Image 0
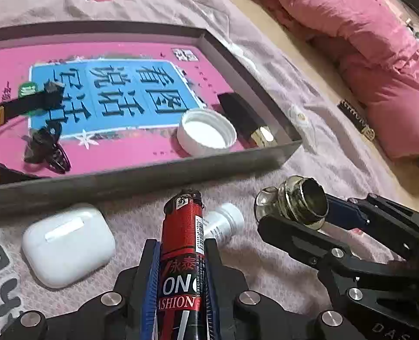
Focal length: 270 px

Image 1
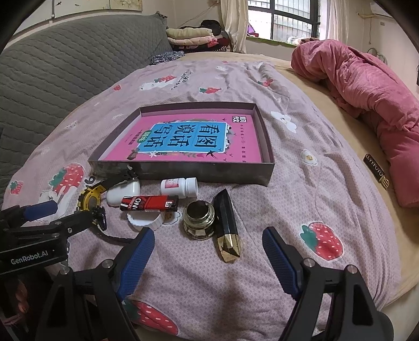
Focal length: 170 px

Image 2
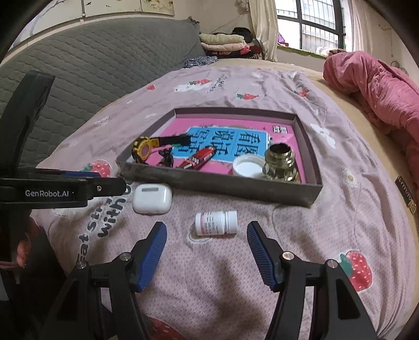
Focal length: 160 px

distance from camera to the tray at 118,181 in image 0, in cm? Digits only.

16

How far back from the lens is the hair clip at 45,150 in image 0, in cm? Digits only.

16

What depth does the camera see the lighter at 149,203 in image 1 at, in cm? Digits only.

19

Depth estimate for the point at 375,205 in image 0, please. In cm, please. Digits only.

18

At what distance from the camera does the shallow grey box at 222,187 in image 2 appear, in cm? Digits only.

20

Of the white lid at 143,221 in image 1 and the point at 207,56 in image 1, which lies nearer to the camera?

white lid at 143,221 in image 1

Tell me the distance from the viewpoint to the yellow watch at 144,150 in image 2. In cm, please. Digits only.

26

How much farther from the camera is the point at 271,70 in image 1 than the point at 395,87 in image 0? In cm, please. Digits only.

16

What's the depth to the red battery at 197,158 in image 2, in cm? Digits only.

22

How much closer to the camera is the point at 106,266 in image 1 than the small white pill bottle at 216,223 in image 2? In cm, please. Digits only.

11

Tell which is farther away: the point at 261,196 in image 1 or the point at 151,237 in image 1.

point at 261,196 in image 1

